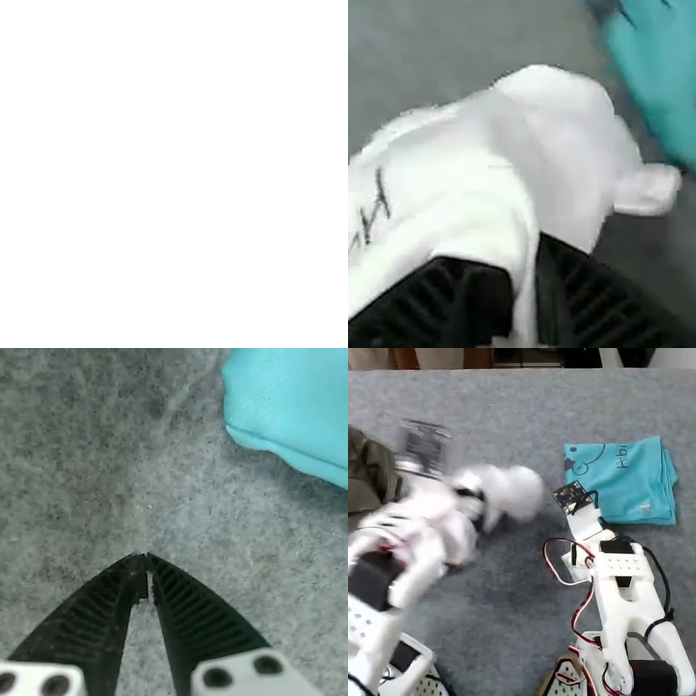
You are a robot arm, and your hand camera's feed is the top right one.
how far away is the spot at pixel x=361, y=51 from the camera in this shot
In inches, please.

14.6 inches

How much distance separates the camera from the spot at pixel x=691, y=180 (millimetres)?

342 millimetres

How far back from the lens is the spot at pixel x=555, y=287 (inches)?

4.6 inches

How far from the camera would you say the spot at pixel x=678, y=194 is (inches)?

13.4 inches

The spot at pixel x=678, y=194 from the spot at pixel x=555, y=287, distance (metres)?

0.234 metres

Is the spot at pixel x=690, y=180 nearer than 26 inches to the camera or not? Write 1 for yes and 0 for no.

1

